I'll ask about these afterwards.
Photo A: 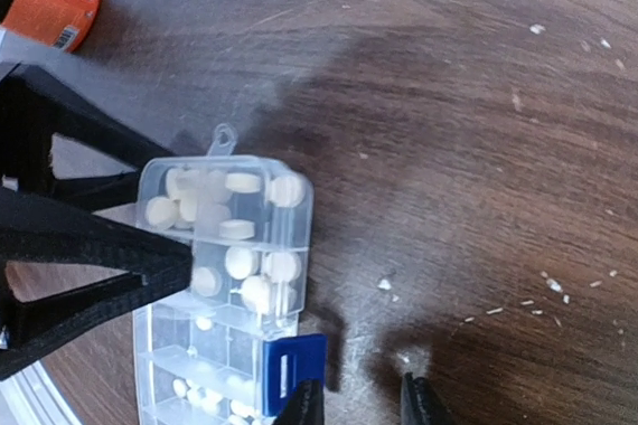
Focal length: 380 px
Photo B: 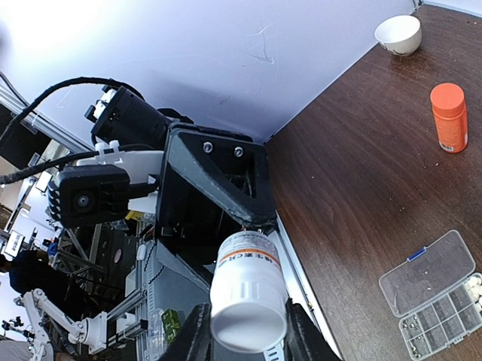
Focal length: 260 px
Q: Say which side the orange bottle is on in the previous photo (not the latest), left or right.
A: left
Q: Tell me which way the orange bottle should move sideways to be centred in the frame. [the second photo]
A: left
